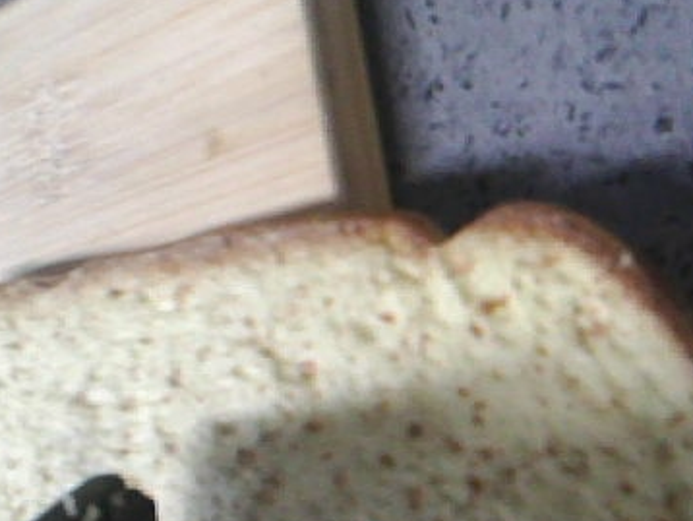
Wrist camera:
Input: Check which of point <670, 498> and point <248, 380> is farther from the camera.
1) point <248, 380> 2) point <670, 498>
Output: 1) point <248, 380>
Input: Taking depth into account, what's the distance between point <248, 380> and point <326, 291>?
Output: 0.7 inches
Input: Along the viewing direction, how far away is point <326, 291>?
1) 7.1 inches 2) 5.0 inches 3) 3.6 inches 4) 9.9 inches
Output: 2) 5.0 inches
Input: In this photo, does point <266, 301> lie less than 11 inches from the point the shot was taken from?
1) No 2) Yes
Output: 2) Yes
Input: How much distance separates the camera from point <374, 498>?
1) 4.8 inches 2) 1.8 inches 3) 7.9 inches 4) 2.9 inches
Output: 1) 4.8 inches
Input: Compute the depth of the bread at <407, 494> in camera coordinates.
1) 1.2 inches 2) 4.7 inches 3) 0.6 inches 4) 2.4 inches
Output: 2) 4.7 inches
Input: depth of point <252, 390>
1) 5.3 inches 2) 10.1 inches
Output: 1) 5.3 inches
